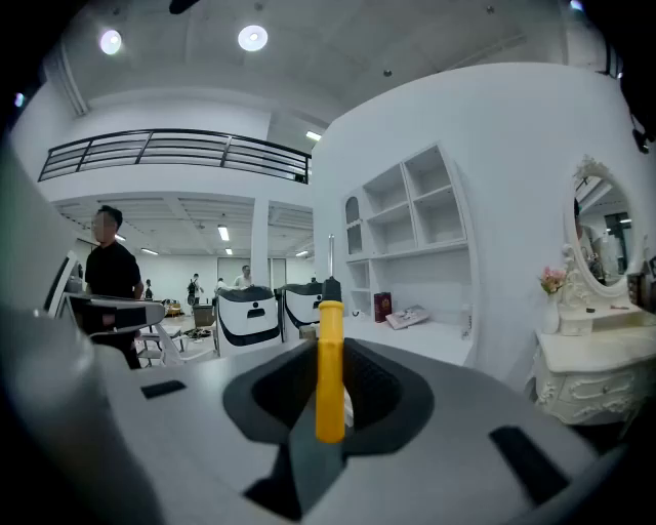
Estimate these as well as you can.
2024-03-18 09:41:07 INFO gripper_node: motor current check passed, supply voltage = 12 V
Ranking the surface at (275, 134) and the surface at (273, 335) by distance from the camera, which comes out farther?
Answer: the surface at (275, 134)
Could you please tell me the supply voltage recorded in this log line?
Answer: The recorded supply voltage is 12 V.
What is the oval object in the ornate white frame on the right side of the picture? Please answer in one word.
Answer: Mirror
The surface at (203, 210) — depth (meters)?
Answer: 2.73 metres
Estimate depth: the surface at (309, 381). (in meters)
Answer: 0.09 metres
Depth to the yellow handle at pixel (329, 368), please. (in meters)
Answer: 0.10 metres
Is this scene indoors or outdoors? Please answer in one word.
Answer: Indoors
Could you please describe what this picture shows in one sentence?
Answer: A gripper holds a screwdriver upright in a large white room with built-in shelves, an ornate dressing table, a railed balcony and a few people in the background.
